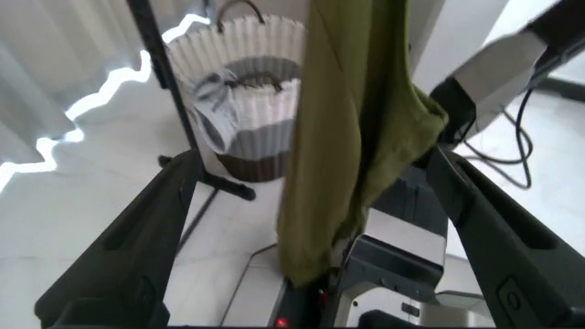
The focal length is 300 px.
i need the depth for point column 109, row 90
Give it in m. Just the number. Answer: 1.292
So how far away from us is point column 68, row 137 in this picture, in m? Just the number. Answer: 1.143
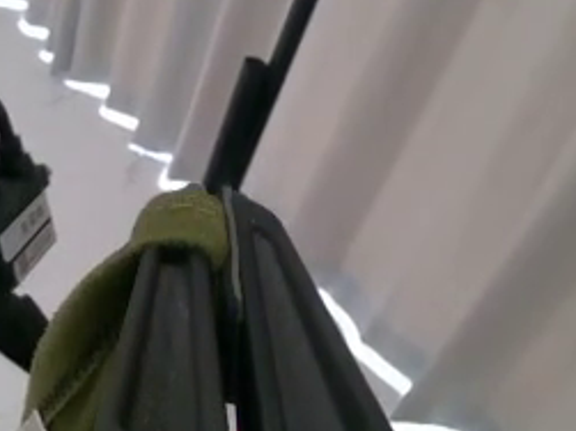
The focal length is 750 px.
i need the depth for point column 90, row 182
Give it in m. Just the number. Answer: 1.695
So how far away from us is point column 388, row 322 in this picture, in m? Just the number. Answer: 1.500
